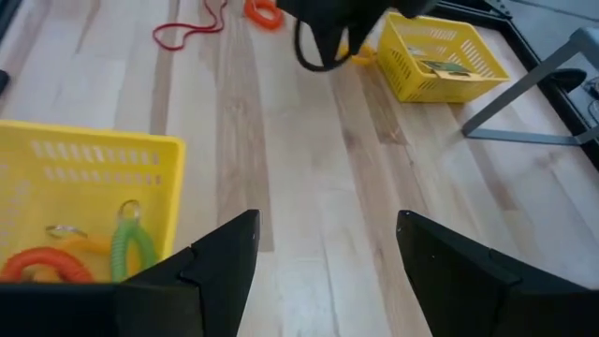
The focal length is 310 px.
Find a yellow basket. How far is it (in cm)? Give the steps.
Pixel: (429, 38)
Endpoints: (378, 54), (503, 70)
Size in pixels = √((503 - 378)² + (70 - 54)²) = 126 px
Actual size ≈ 16.3 cm
Depth = focal length · actual size / size in pixels = 310 · 16.3 / 126 = 40.1 cm
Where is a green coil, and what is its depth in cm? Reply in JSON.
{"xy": [129, 232], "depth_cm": 20.3}
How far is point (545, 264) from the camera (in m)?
0.321
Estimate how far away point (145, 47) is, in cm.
31.5
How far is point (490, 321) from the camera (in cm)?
6.1
